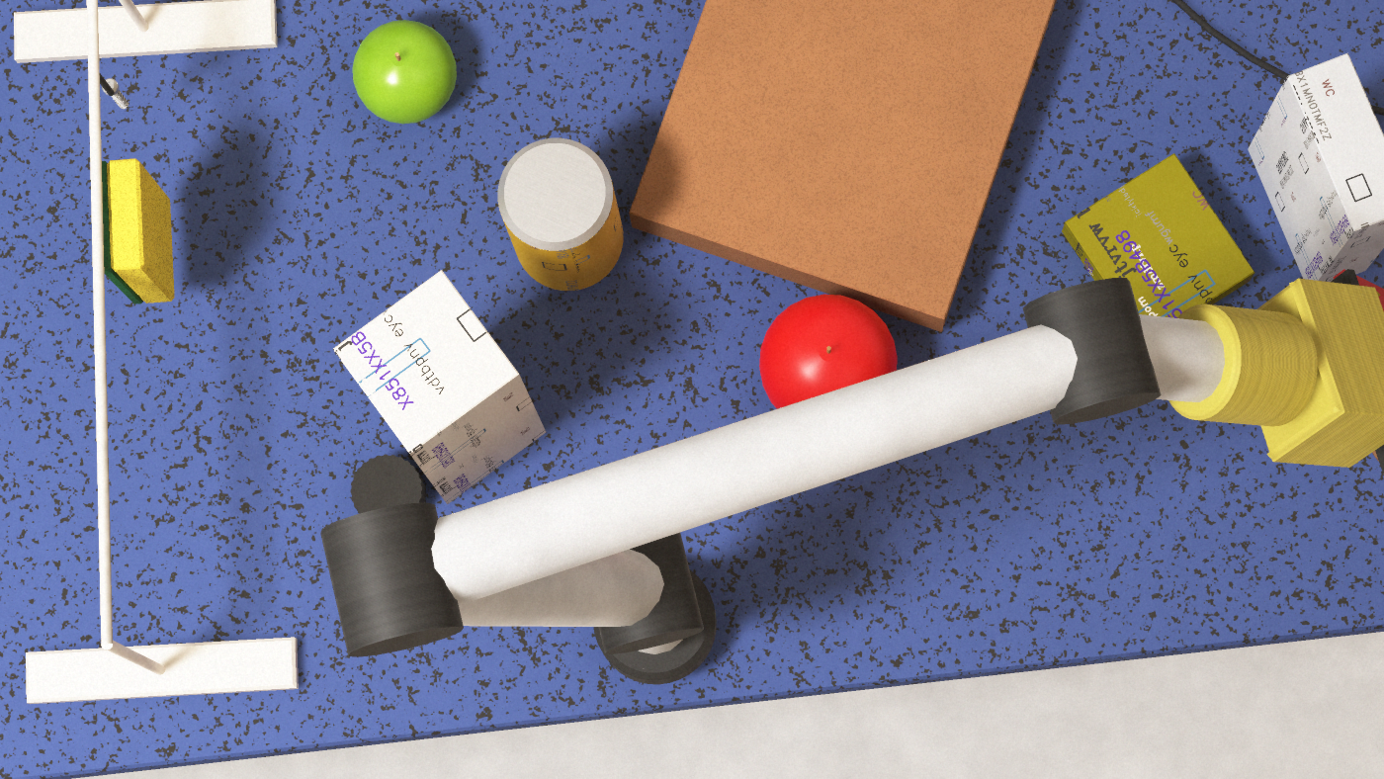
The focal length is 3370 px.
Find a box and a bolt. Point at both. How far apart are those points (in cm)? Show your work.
Box: pixel (443, 387), depth ~ 182.2 cm
Bolt: pixel (117, 95), depth ~ 195.1 cm
Offset across the image ~ 26.1 cm
Depth offset = 195.1 - 182.2 = 12.9 cm
Distance = sqrt(offset across the image**2 + depth offset**2) = sqrt(26.1**2 + 12.9**2) = 29.1 cm
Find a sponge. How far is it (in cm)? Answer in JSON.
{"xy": [136, 232], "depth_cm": 188.2}
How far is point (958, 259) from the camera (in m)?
1.986
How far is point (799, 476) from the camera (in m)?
1.598
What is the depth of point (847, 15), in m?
2.013
